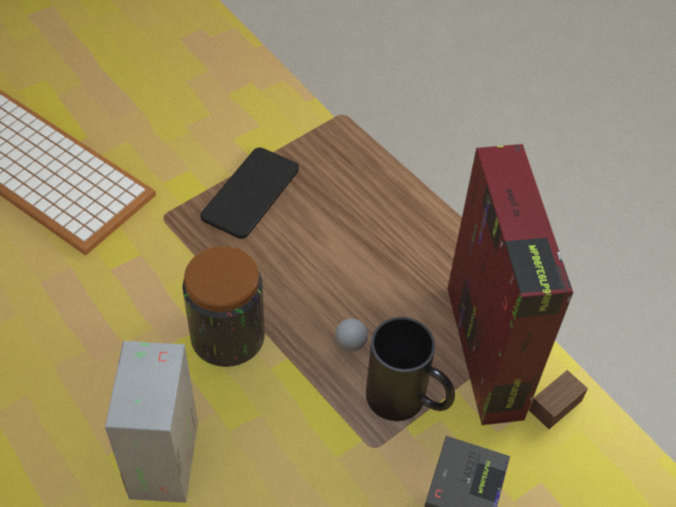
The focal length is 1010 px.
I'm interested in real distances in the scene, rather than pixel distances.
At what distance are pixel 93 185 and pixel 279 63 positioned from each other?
35.6cm

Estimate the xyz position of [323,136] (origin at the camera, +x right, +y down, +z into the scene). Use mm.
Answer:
(-21, -166, 1428)

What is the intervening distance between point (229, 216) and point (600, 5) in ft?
5.221

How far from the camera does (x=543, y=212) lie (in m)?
1.015

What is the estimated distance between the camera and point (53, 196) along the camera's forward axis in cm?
132.6

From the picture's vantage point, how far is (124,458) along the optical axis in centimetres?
101.2

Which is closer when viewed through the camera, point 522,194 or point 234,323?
point 522,194

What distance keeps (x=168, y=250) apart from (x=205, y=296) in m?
0.220

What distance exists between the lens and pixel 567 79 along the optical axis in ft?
7.854

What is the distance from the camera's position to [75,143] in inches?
54.65

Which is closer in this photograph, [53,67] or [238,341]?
[238,341]

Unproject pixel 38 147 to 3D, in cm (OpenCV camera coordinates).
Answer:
(-41.2, -14.6, 138.1)

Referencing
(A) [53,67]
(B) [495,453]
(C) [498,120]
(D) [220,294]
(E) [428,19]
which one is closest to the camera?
(B) [495,453]

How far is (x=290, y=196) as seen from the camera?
4.459 ft

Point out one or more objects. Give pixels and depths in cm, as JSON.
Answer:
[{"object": "block", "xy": [558, 399], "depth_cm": 115.0}]

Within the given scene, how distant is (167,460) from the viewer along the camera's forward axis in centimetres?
101.1

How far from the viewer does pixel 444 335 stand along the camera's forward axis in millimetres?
1233

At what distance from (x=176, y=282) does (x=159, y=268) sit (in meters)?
0.032
